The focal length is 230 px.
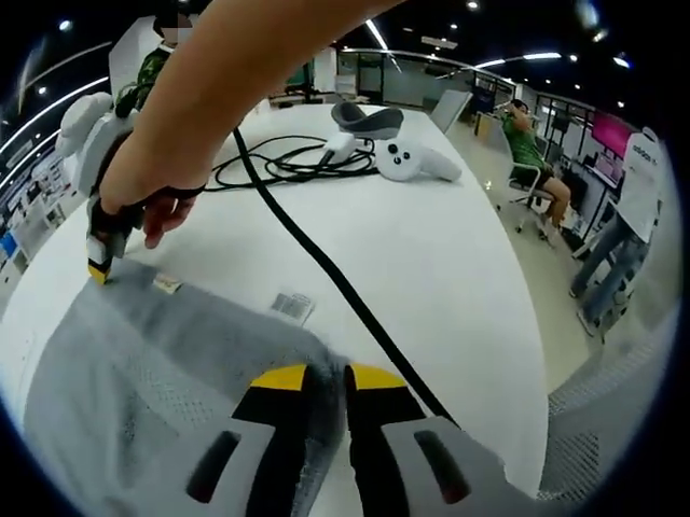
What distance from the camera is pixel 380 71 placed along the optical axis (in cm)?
424.4

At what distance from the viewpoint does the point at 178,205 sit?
160mm

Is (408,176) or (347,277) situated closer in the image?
(347,277)

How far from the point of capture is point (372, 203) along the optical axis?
0.859ft

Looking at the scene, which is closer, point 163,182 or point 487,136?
point 163,182

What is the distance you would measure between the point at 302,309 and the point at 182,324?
96 mm

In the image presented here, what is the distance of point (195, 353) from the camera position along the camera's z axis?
0.417 feet

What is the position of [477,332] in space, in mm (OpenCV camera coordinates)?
(102, 51, 139)

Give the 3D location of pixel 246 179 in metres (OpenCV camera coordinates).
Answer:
(-0.142, -0.130, 0.322)

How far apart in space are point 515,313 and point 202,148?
24.8 cm

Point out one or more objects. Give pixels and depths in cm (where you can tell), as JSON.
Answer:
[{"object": "grey towel", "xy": [161, 367], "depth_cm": 11.5}, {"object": "black cable", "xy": [323, 263]}, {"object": "white table", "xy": [454, 270], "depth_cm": 18.3}, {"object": "small tag", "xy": [291, 305], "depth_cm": 16.0}]

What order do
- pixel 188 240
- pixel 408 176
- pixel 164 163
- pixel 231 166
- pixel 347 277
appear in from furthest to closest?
1. pixel 231 166
2. pixel 408 176
3. pixel 188 240
4. pixel 347 277
5. pixel 164 163

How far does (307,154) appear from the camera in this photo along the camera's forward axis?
1.283ft

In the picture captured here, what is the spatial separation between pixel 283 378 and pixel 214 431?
45 millimetres

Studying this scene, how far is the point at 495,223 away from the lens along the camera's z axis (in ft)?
0.786

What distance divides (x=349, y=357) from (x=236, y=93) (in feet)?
0.498

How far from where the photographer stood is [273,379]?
0.297ft

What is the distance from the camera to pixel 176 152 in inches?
3.33
